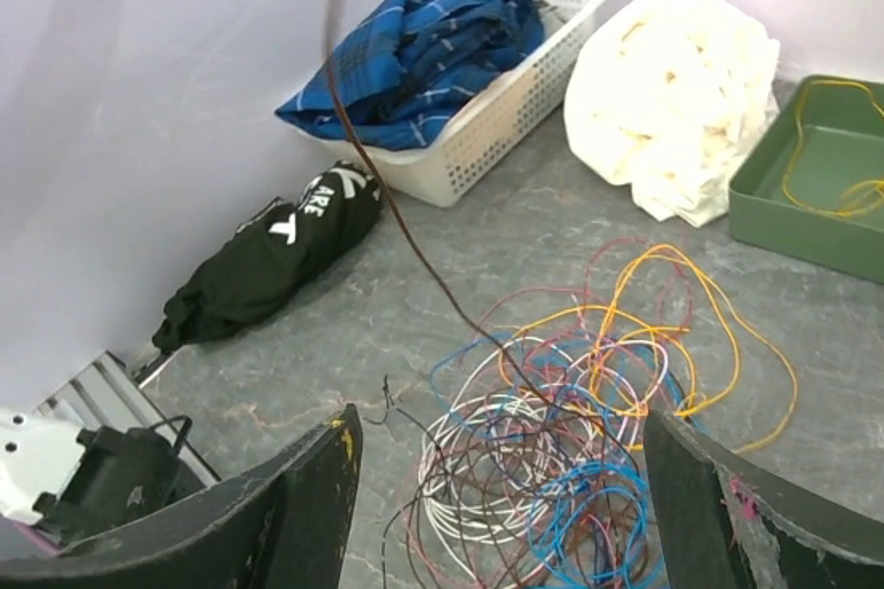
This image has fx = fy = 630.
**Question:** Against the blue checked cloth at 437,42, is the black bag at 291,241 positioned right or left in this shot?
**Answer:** Left.

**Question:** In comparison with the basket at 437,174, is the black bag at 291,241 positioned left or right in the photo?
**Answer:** Left.

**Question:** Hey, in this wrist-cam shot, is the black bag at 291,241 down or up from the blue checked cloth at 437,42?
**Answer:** Down.

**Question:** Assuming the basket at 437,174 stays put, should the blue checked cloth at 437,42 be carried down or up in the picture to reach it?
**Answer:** Down.

